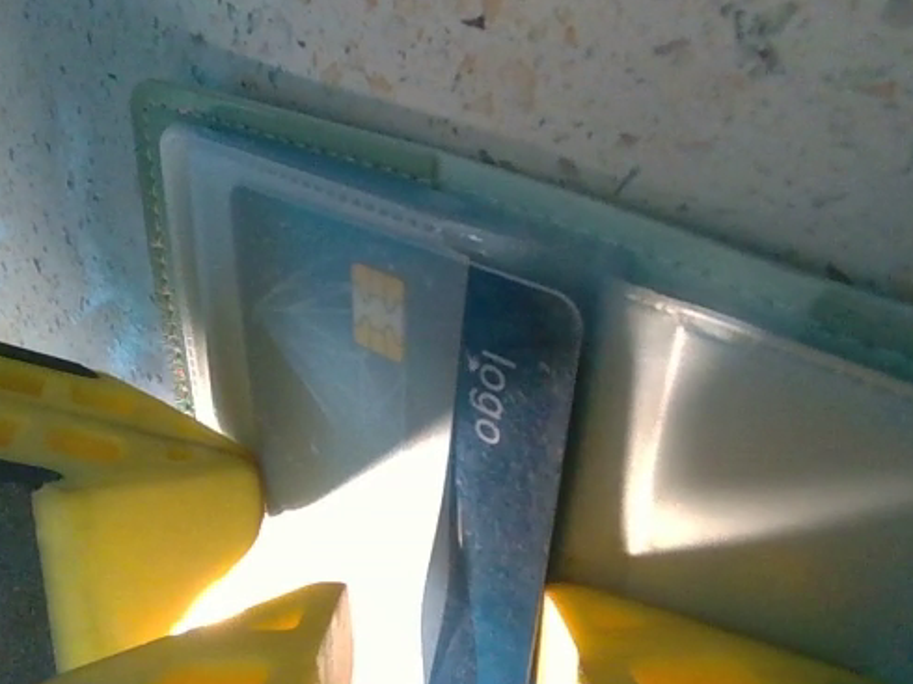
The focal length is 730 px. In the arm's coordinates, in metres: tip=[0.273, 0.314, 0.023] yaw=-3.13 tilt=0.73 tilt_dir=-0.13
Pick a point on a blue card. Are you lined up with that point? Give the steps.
Blue card: at (496, 451)
Where the gripper would land if lowered straight down: (473, 594)
Offset right in the image ~ 0.004 m
Offset up in the image ~ 0.023 m
Image right, in the arm's axes = (cos(yaw), sin(yaw)) = (cos(-3.13), sin(-3.13)) = (-1.000, -0.012)
Image up, in the arm's axes = (-sin(yaw), cos(yaw)) = (0.012, -1.000)
Move = offset right * image right + offset up * image up = 0.004 * (-1.000, -0.012) + 0.023 * (0.012, -1.000) = (-0.004, -0.023) m
New position = tip + move = (0.273, 0.314) + (-0.004, -0.023) = (0.269, 0.291) m
Length of the move = sqrt((-0.004)**2 + (-0.023)**2) = 0.023 m
Lined up (within 0.02 m)? 0.023 >= 0.02, so no
